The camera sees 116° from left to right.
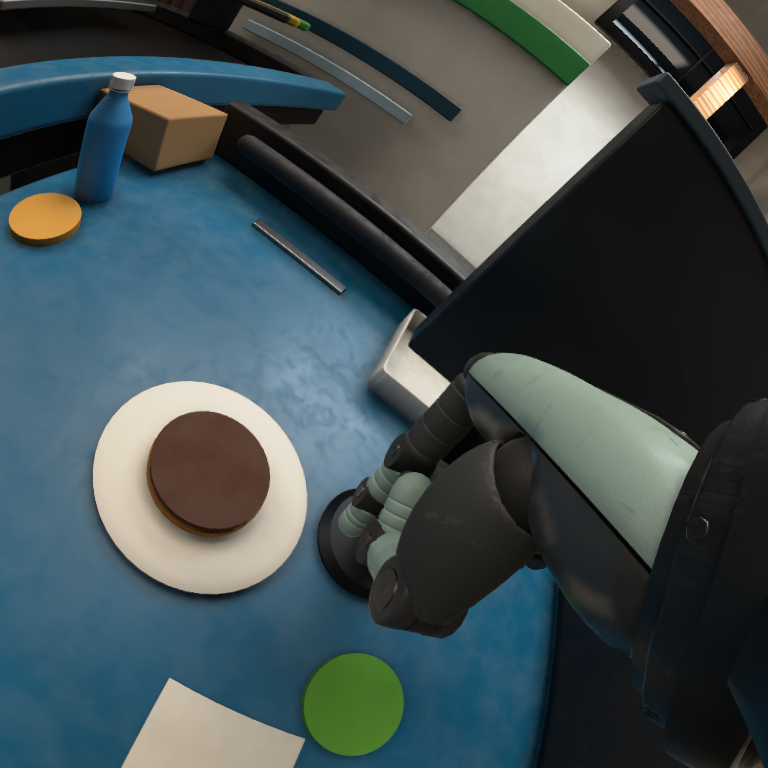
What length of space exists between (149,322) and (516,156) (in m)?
3.93

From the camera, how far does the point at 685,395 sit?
0.572 feet

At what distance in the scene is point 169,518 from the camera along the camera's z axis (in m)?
0.26

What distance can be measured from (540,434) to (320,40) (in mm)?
2026

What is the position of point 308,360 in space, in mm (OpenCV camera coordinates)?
(-99, -31, 491)

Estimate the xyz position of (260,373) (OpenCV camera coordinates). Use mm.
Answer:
(-146, -12, 432)

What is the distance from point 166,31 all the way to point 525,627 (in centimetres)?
238.1

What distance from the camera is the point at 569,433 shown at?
6.4cm

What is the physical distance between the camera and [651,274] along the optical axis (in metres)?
0.15

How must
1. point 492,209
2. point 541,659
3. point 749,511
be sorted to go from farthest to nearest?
point 492,209
point 541,659
point 749,511

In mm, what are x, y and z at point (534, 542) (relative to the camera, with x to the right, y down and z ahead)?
(32, 33, 71)

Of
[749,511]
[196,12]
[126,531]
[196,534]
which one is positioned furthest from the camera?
[196,12]

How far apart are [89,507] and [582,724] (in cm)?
60.1

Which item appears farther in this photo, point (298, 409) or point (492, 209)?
point (492, 209)

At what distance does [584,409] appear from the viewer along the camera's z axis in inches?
2.65

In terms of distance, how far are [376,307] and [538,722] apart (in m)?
0.72

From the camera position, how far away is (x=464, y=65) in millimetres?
1191

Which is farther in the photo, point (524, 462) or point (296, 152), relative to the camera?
point (296, 152)

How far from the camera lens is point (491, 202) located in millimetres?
3557

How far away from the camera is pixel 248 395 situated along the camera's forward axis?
40.5cm

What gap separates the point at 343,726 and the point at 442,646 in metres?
0.16

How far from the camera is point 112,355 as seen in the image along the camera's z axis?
32.1cm

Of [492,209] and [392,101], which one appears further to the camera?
[492,209]
